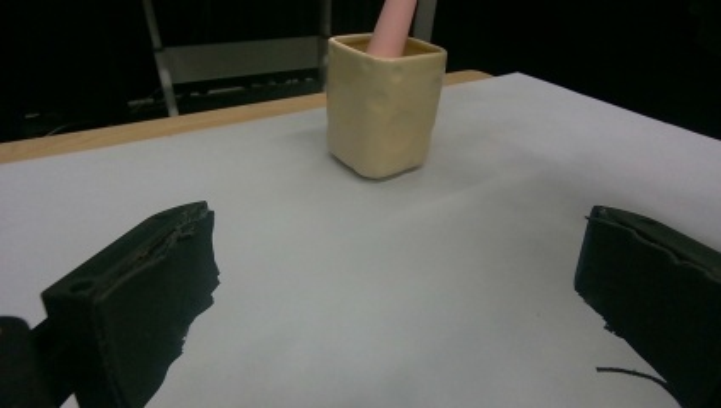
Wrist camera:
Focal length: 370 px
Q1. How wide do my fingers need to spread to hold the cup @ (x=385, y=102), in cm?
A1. 9.8 centimeters

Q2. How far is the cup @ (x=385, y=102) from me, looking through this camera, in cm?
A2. 29.5 centimeters

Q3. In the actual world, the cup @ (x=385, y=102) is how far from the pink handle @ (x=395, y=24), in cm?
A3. 6.8 centimeters

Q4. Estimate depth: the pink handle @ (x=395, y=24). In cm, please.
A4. 30.2 centimeters

